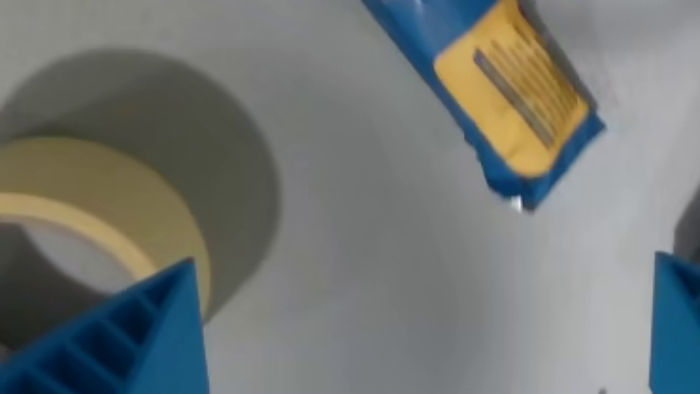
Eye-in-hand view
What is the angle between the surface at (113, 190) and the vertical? 1 deg
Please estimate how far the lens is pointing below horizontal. 69 deg
